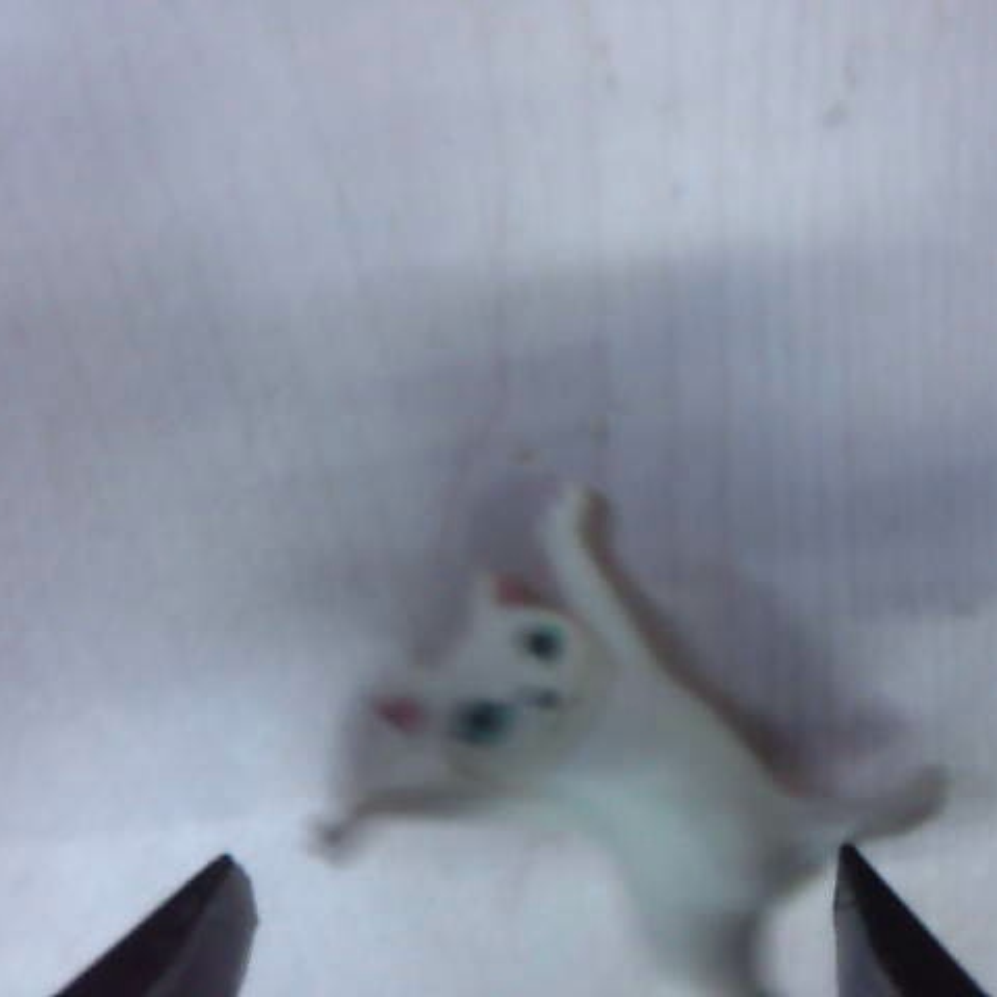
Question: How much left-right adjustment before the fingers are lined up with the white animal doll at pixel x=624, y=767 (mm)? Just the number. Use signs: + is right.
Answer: +7

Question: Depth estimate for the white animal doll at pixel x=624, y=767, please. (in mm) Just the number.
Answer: 113

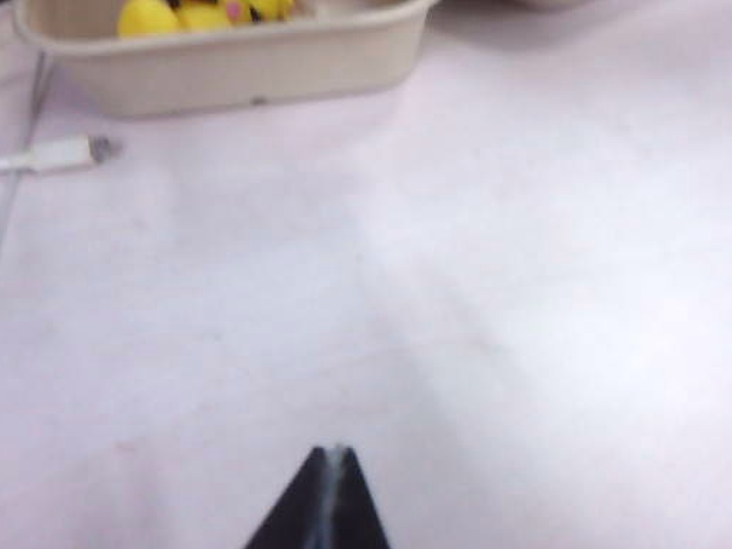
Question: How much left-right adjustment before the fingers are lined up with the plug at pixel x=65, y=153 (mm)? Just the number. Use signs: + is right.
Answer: -131

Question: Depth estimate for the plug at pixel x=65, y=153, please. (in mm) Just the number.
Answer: 272

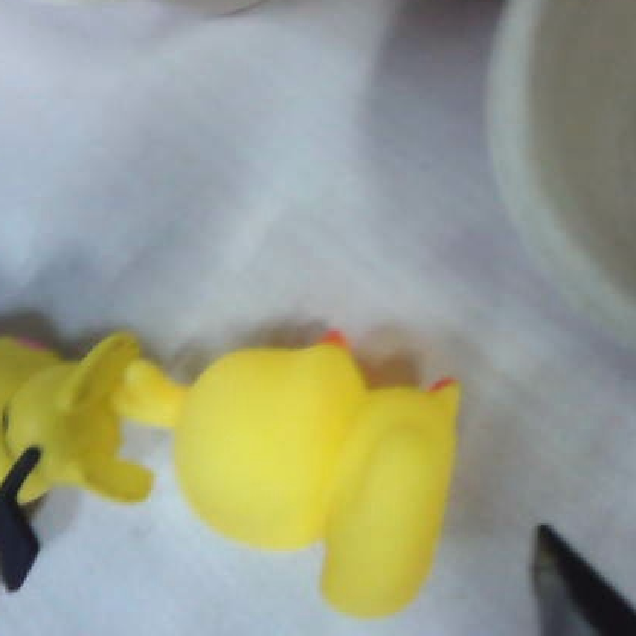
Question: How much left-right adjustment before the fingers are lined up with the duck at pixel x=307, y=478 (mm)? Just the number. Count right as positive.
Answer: +5

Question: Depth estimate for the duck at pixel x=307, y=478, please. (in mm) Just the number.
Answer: 115

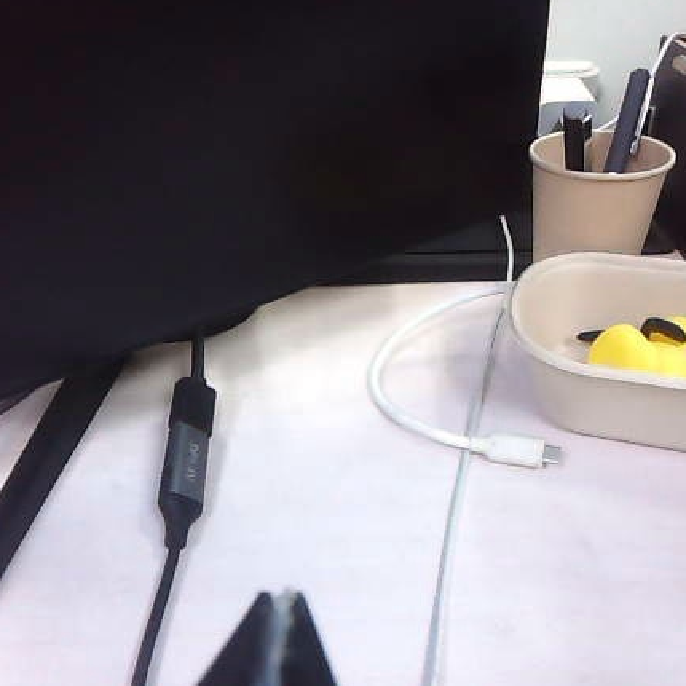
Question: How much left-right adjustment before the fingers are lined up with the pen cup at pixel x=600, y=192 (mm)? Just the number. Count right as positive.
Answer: +132

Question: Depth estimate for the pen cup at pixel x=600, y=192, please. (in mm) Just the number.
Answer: 371

